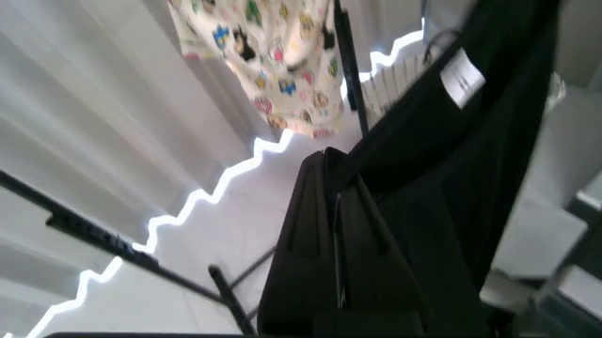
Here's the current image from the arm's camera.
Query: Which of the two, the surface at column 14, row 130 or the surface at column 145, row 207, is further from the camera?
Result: The surface at column 145, row 207
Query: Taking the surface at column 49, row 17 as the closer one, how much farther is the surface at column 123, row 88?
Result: ~8.0 in
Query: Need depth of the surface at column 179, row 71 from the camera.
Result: ~42.6 in
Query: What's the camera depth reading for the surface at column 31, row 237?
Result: ~43.6 in
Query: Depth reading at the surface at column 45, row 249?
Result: ~45.9 in
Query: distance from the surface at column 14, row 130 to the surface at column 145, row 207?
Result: ~21.5 in
